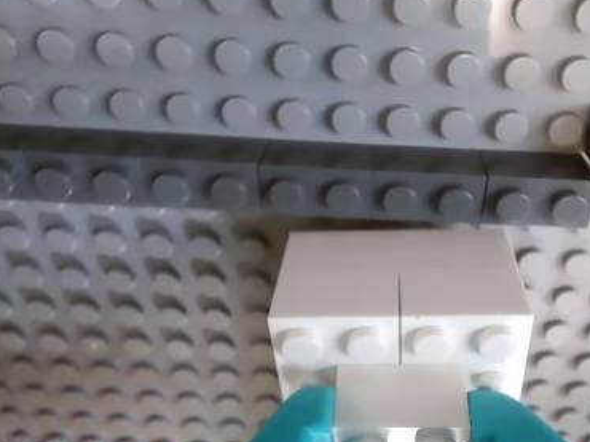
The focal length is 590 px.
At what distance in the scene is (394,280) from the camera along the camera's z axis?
7.8cm

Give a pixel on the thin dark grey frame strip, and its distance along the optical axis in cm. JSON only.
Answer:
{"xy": [257, 182], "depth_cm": 8.3}

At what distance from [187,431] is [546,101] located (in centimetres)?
9.1

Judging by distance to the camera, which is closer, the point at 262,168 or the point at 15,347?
the point at 262,168

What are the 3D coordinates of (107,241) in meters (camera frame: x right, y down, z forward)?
(-0.030, 0.004, 0.100)

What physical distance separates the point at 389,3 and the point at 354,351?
44 millimetres

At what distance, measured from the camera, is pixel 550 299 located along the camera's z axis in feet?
0.33

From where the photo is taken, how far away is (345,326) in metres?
0.07

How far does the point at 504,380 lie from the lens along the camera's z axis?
0.241 ft

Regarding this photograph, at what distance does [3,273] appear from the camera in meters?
0.11

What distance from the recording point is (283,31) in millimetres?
82

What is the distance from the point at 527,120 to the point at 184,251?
0.06 meters

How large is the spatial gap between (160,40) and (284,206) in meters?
0.03

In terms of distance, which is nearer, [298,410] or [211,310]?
[298,410]

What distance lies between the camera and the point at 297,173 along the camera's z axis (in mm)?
82

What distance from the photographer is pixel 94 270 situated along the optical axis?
0.10 metres

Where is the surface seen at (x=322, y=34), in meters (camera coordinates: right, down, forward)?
(0.004, -0.024, 0.082)

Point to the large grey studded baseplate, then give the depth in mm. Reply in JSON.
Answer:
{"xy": [337, 21], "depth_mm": 81}

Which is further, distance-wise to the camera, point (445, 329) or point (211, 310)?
point (211, 310)
